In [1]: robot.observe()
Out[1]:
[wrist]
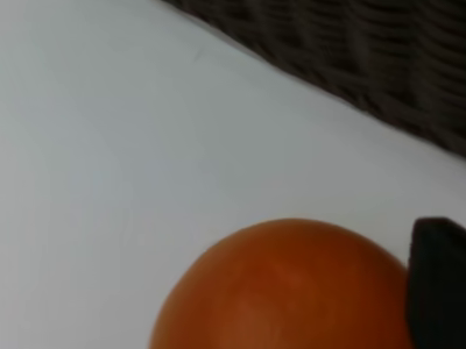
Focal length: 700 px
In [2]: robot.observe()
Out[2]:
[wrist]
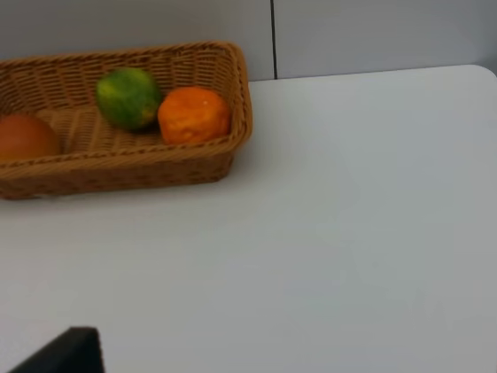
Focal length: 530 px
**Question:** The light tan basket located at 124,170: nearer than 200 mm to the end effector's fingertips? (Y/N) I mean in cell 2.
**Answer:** N

